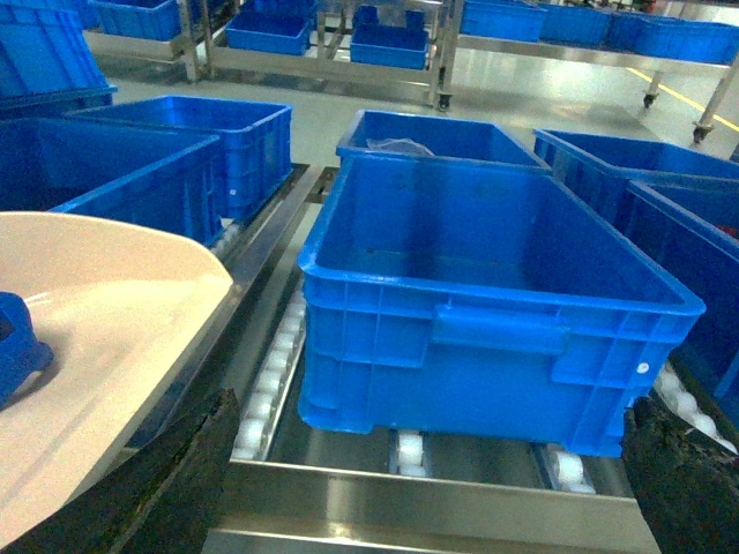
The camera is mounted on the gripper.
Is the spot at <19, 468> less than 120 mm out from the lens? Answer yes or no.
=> no
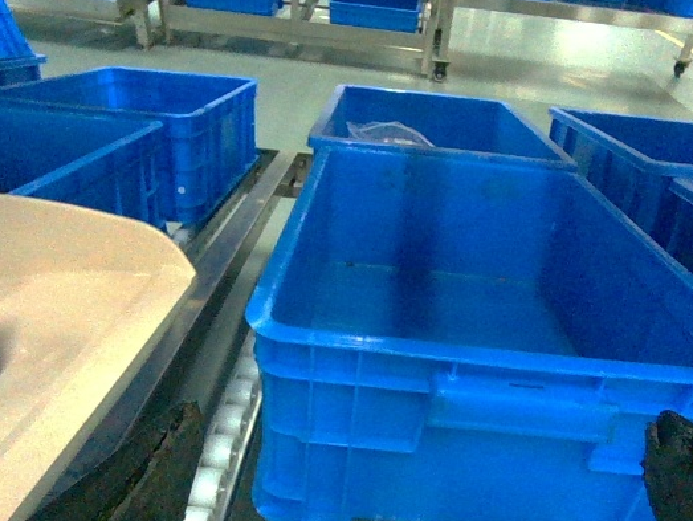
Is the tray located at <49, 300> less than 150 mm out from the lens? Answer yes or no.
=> no
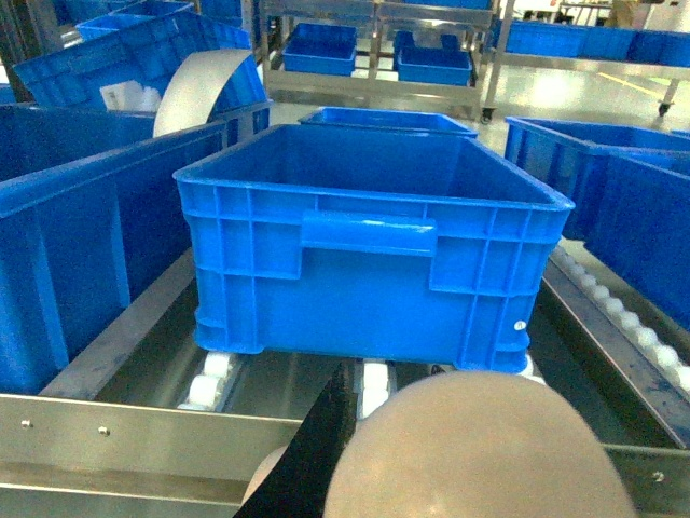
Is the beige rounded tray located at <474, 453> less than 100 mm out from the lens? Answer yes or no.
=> yes
